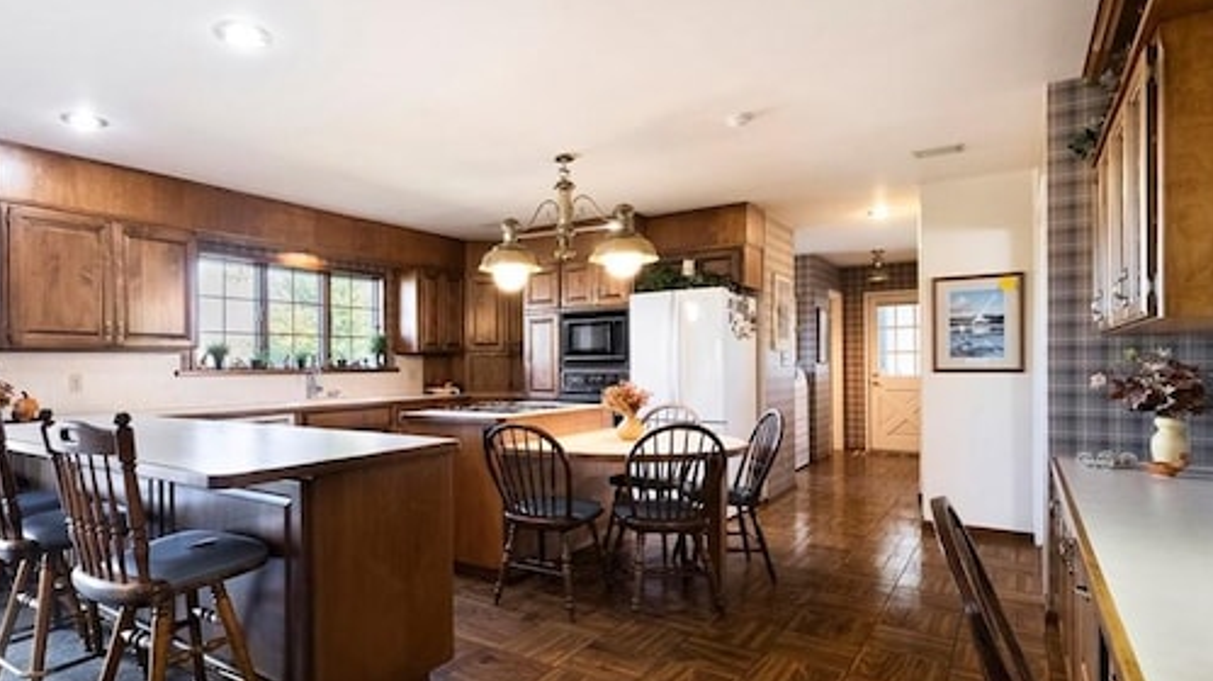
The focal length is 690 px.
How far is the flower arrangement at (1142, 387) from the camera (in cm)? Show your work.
Edges: (1089, 380), (1207, 384)
Actual span ≈ 40.2 cm
Apparent span = √((1207 - 1089)² + (384 - 380)²) = 118 px
Distance = focal length · actual span / apparent span = 690 · 40.2 / 118 = 235.1 cm
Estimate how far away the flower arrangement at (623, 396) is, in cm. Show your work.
Edges: (601, 398), (649, 398)
Actual span ≈ 25.7 cm
Apparent span = 649 - 601 = 48 px
Distance = focal length · actual span / apparent span = 690 · 25.7 / 48 = 369.4 cm
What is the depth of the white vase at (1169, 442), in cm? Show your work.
Edges: (1171, 417), (1171, 467)
Actual span ≈ 17.3 cm
Apparent span = 467 - 417 = 50 px
Distance = focal length · actual span / apparent span = 690 · 17.3 / 50 = 238.7 cm
